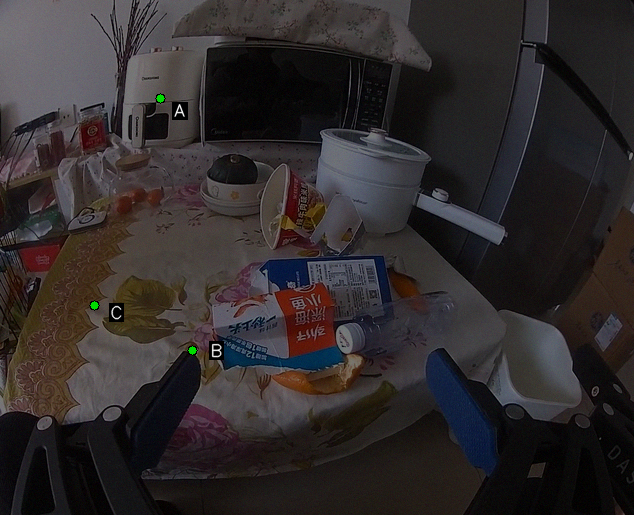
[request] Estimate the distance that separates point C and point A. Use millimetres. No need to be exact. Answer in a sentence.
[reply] From point C to point A it is 566 millimetres.
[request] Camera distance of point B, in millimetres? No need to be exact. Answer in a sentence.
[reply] Point B has a depth from the camera of 300 millimetres.
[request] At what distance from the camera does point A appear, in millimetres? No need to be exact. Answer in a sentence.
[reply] From where the picture was taken, point A is about 575 millimetres away.
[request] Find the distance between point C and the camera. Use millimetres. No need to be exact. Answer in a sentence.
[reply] The z-distance from the camera to point C is 317 millimetres.
